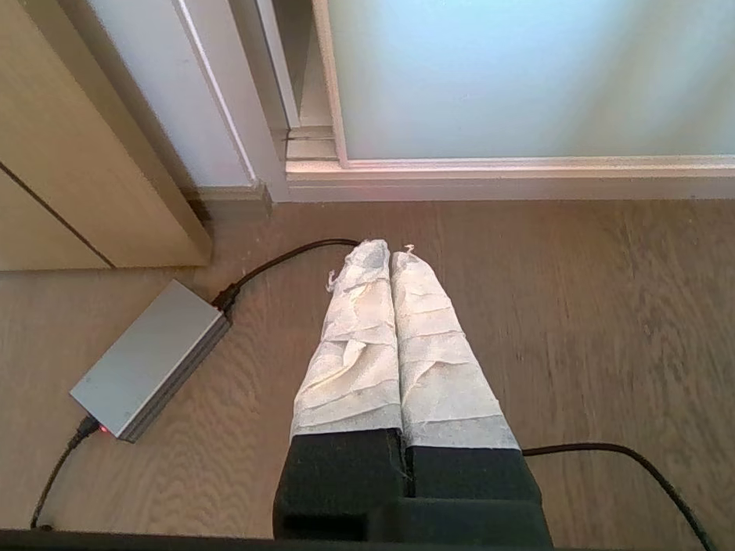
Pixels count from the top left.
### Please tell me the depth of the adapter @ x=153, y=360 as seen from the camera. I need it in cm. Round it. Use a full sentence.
The camera depth at the adapter @ x=153, y=360 is 67 cm.

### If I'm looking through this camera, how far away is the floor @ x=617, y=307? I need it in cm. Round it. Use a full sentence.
The floor @ x=617, y=307 is at a depth of 76 cm.

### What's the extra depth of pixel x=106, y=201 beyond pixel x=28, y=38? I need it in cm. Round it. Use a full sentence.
Behind pixel x=28, y=38, at a greater camera distance, sits pixel x=106, y=201, by 21 cm.

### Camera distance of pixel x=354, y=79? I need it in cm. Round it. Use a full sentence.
Pixel x=354, y=79 appears at a camera distance of 65 cm.

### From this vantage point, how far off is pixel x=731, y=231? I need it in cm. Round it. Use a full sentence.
The camera is separated from pixel x=731, y=231 by 81 cm.

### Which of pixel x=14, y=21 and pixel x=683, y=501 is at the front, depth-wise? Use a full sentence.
Out of pixel x=14, y=21 and pixel x=683, y=501, closest to the camera is pixel x=14, y=21.

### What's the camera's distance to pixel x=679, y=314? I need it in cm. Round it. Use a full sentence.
Along the camera's viewing axis, pixel x=679, y=314 is 75 cm out.

